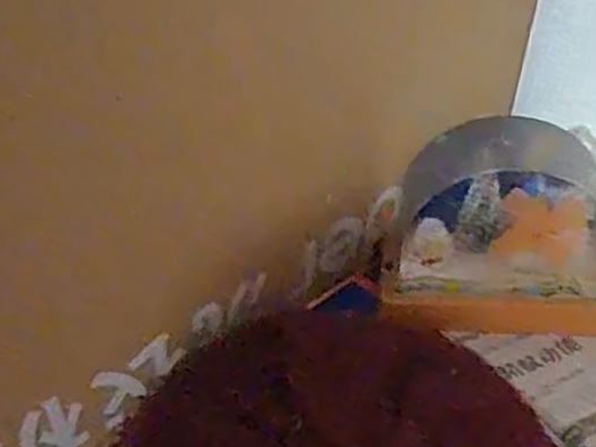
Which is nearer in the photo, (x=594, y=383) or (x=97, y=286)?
(x=97, y=286)

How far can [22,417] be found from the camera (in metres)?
0.399

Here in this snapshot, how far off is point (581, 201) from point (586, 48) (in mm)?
218

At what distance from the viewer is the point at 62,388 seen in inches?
16.12

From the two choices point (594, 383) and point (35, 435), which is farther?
point (594, 383)

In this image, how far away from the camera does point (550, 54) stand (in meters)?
0.658

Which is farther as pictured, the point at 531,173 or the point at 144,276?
the point at 531,173

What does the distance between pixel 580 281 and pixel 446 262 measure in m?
0.088

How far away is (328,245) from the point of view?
0.518 m

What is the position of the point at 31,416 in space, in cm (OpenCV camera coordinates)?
(-13.8, 10.1, 40.2)

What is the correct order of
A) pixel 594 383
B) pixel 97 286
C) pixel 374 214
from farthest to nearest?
pixel 374 214 → pixel 594 383 → pixel 97 286

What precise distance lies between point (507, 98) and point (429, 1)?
0.572 feet

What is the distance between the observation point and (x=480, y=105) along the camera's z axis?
1.970 ft

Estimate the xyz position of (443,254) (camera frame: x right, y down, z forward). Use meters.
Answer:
(0.096, 0.021, 0.500)

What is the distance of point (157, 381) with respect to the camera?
44.7 cm

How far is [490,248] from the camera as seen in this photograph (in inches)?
19.60

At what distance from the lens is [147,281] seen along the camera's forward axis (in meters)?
0.428

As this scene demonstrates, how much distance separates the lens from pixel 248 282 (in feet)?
1.549

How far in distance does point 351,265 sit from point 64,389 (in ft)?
0.715

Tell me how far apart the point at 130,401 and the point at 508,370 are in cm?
22.8

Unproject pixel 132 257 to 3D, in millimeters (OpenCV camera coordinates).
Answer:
(-88, 18, 415)

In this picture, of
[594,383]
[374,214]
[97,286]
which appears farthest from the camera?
[374,214]

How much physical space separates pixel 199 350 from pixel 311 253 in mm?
99
